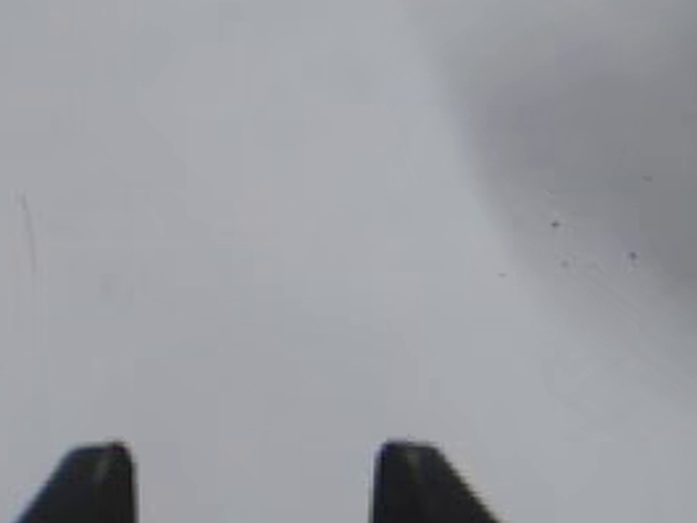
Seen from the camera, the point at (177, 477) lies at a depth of 16.0 inches.
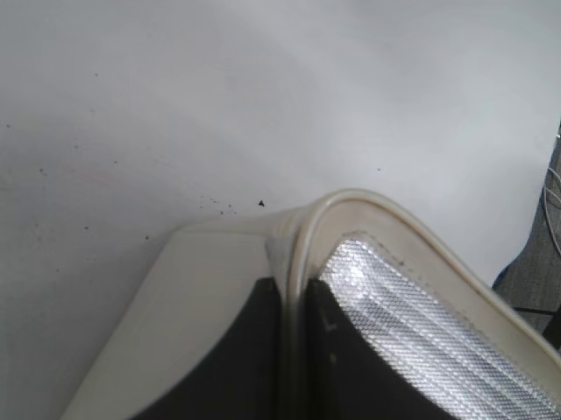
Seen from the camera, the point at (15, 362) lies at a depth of 8.0 inches.
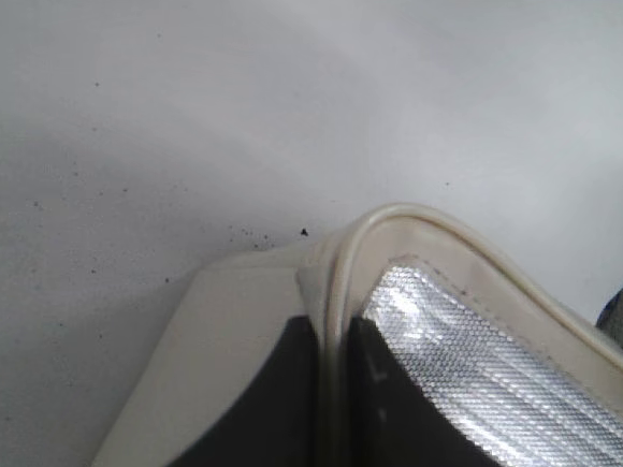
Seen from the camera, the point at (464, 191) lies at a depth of 12.0 inches.
